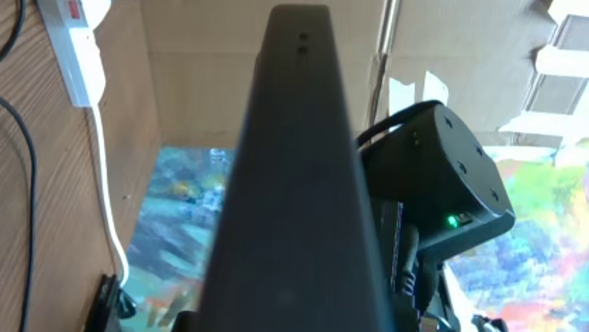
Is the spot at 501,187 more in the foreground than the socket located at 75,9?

Yes.

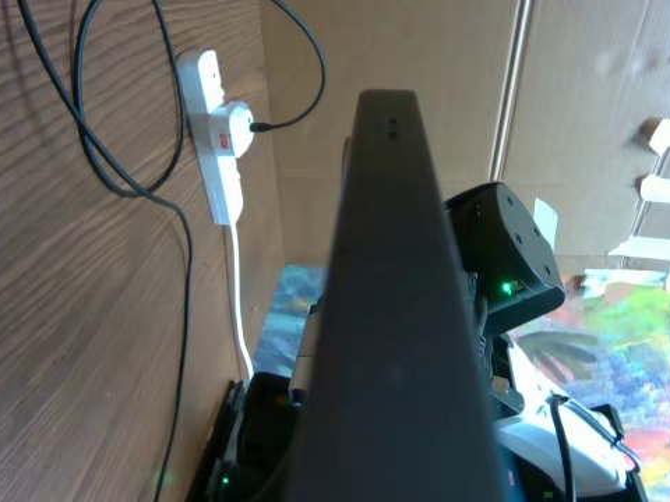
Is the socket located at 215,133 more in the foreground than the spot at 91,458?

No.

